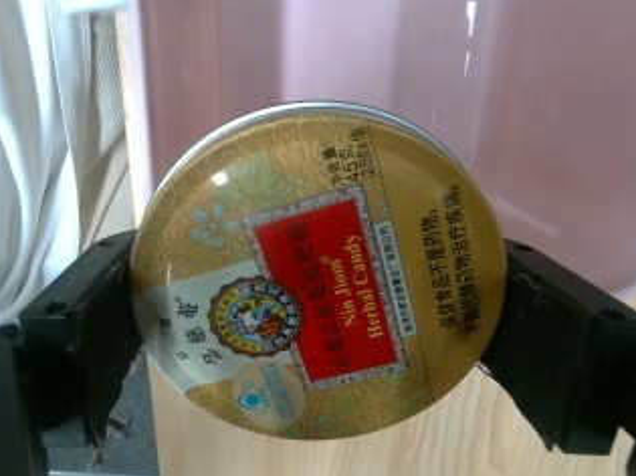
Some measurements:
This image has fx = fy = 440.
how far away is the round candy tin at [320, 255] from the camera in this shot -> 76 millimeters
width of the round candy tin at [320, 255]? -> 68 millimeters
